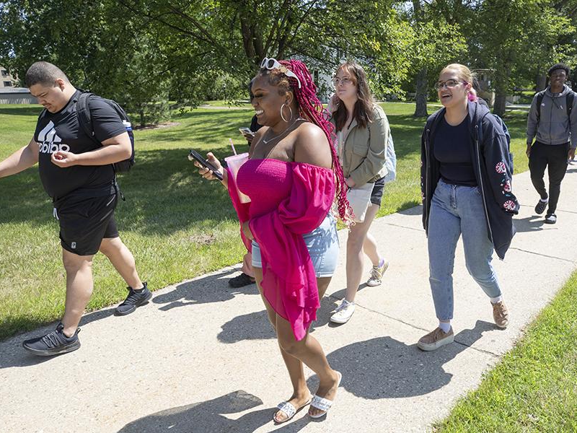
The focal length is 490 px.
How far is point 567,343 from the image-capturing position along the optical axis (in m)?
3.37

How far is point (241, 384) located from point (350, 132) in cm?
204

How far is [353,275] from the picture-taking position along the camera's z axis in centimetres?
396

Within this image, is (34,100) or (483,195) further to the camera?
(34,100)

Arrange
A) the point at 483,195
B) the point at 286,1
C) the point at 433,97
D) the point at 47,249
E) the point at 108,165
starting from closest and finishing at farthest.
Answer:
the point at 483,195, the point at 108,165, the point at 47,249, the point at 286,1, the point at 433,97

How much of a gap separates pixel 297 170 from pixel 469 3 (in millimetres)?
22629

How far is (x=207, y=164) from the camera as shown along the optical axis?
294 cm

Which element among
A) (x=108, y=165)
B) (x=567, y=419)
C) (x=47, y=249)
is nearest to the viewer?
(x=567, y=419)

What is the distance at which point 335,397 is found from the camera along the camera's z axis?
112 inches

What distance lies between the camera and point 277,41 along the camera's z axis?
1104 centimetres

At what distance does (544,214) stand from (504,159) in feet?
14.9

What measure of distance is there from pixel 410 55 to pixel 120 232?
8159 mm

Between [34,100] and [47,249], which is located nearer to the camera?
[47,249]

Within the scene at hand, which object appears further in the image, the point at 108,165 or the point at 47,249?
the point at 47,249

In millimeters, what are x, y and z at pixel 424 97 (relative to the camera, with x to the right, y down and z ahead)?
(7199, -6319, 25683)

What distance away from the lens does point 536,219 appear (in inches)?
266

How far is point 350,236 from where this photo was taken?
391 cm

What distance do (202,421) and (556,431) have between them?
76.0 inches

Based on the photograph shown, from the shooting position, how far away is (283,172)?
238 cm

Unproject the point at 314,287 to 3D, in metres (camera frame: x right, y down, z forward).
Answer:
(0.14, 0.37, 2.51)

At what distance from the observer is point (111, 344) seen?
146 inches

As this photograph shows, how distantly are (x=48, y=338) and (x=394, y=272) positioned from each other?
3.16 m

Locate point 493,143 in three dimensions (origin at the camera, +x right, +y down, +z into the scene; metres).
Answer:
(1.30, -0.46, 3.07)
